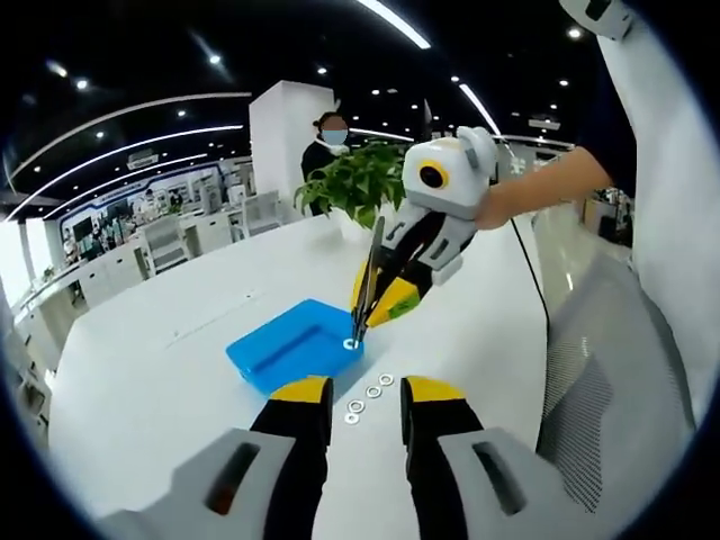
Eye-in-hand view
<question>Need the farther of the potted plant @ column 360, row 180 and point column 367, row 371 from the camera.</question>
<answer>the potted plant @ column 360, row 180</answer>
